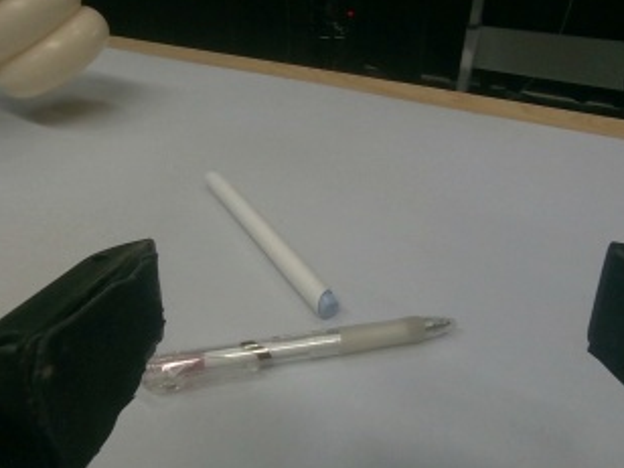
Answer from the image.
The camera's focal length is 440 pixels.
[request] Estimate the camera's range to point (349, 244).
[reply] Roughly 25.6 centimeters.
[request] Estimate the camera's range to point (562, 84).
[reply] Roughly 158.0 centimeters.
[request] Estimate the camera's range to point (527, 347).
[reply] Roughly 19.5 centimeters.
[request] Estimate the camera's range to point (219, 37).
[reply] Roughly 154.7 centimeters.
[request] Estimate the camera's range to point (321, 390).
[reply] Roughly 18.3 centimeters.
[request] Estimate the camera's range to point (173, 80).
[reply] Roughly 47.7 centimeters.
